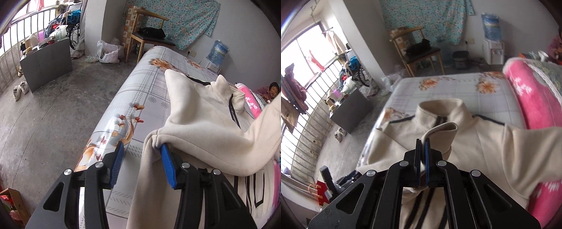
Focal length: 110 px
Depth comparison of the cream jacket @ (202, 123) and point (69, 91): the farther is point (69, 91).
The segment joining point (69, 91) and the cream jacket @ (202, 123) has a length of 101.3cm.
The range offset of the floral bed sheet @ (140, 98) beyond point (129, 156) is 6.4cm.
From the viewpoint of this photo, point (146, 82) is 22.7cm away.
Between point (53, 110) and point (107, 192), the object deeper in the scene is point (53, 110).
